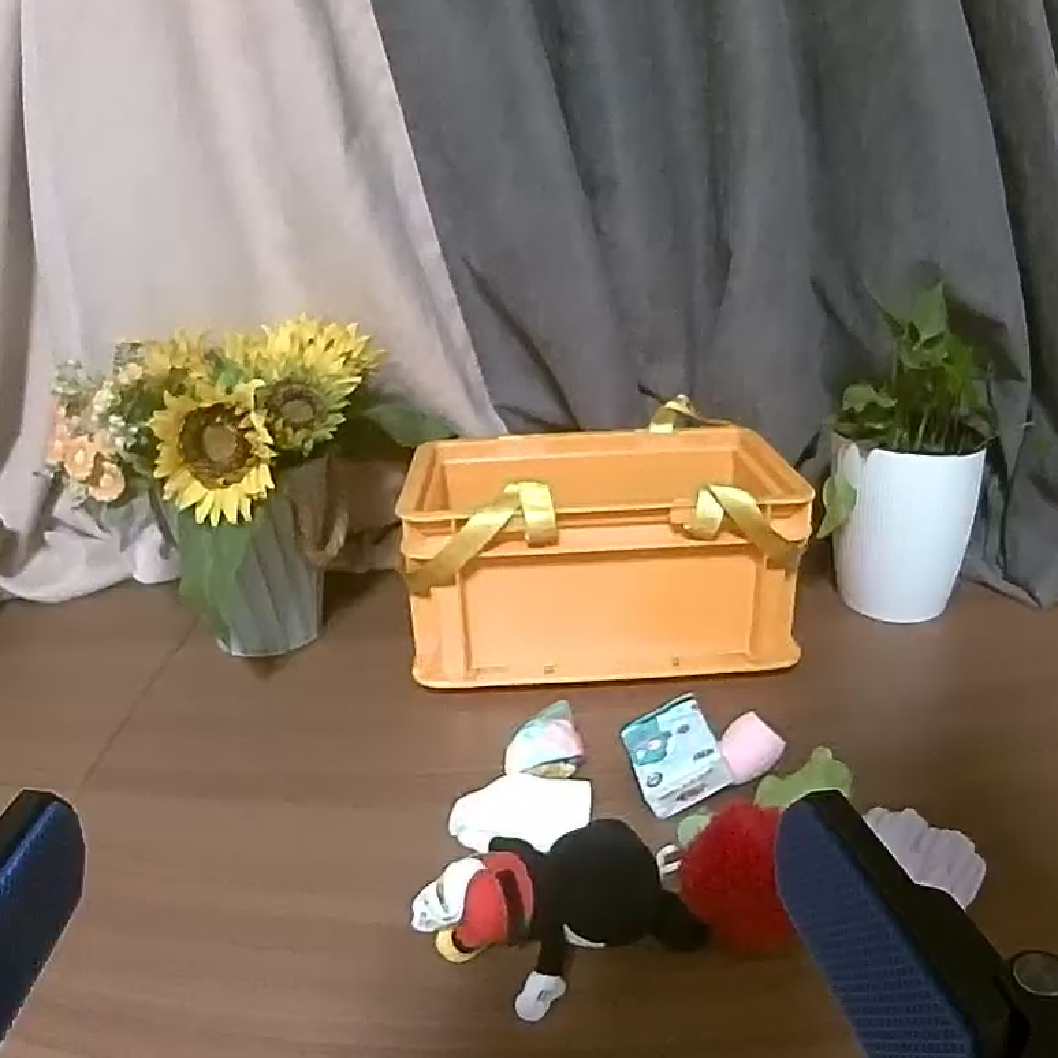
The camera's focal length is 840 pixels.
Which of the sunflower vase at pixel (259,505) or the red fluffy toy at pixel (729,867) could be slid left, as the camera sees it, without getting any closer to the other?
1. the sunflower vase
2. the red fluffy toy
1
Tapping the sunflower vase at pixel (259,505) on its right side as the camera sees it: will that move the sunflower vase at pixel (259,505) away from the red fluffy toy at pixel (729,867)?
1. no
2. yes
2
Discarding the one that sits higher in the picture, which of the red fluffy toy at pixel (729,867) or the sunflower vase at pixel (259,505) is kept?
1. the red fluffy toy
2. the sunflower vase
1
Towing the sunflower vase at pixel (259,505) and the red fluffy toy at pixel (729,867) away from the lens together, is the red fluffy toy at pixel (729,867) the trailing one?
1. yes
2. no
1
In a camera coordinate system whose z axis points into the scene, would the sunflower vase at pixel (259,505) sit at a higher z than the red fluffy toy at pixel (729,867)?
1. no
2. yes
2
